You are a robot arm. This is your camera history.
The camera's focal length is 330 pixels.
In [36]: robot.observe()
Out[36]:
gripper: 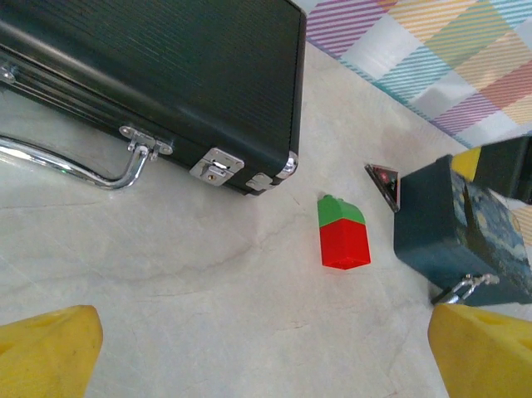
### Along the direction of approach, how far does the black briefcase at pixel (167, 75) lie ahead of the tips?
Around 144 millimetres to go.

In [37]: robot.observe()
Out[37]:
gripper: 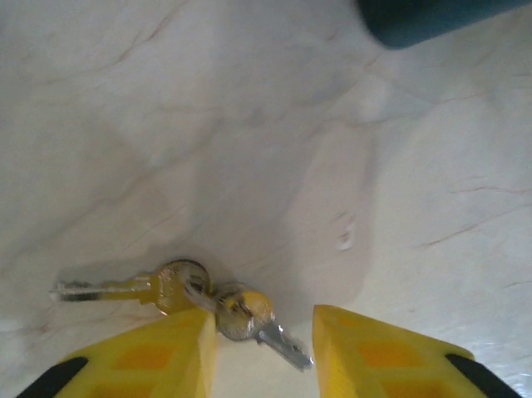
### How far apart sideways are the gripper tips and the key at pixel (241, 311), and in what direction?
6 millimetres to the left, roughly.

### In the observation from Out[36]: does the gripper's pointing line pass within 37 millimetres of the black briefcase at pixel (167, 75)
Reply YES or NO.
NO

